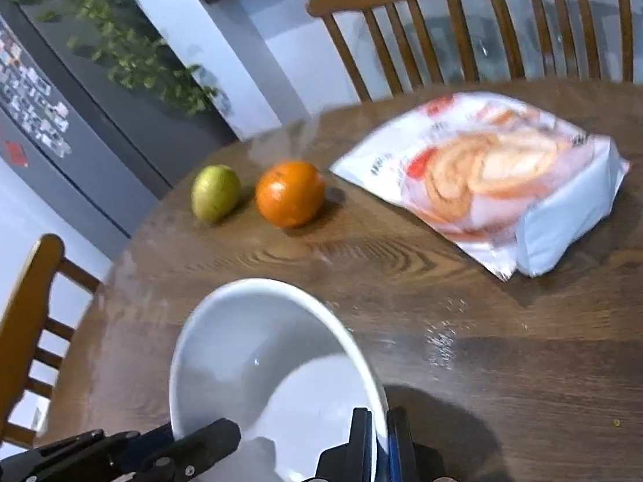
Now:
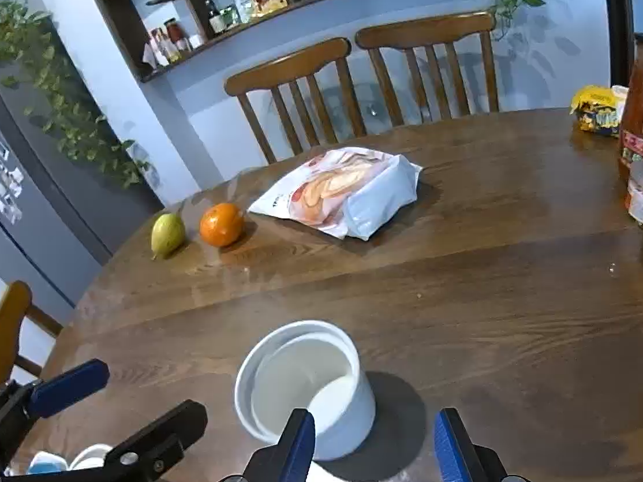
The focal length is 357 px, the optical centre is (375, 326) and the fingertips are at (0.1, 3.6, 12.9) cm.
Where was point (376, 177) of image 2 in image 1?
[576, 177]
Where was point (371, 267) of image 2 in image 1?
[540, 335]
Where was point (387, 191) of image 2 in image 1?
[586, 204]
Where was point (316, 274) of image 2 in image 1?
[442, 322]
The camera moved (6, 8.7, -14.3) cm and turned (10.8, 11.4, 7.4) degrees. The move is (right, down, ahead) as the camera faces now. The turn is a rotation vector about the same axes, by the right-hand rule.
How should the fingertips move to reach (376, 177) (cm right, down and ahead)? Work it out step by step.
Match in image 1: (576, 177)
Lens distortion: too large to triangulate
Estimated depth ≈ 32.2 cm
Right of the camera ≈ 0.0 cm
Down from the camera ≈ -14.3 cm
From the fingertips = (right, down, depth) − fingertips = (0.0, -14.3, 32.2) − (0.1, 3.6, 12.9) = (-0.1, -17.9, 19.3) cm
Is that point where the fingertips would close? no
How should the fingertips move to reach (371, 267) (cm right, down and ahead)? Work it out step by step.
Match in image 1: (540, 335)
Lens distortion: significant, but it mostly cancels in the depth
Corrected for the turn = (540, 335) rotated by (-10.8, -11.4, -7.4) degrees = (466, 384)
Shift in y = 384 − 267 = 117 px
Pixels from centre = 384 − 326 = 58 px
Depth = (focal length × move down − pixels from centre × move ahead) / shift = (357 × 8.7 − 58 × (-14.3)) / 117 = (3105.9 − (-829.4)) / 117 = 3935.3 / 117 = 33.6 cm
Right of the camera = (x − centre x) × depth / focal length = (371 − 375) × 33.6 / 357 = -0.4 cm
Down from the camera = (y − centre y) × depth / focal length = (267 − 326) × 33.6 / 357 = -5.6 cm
From the fingertips = (right, down, depth) − fingertips = (-0.4, -5.6, 33.6) − (0.1, 3.6, 12.9) = (-0.5, -9.2, 20.7) cm
Is that point where the fingertips would close? no
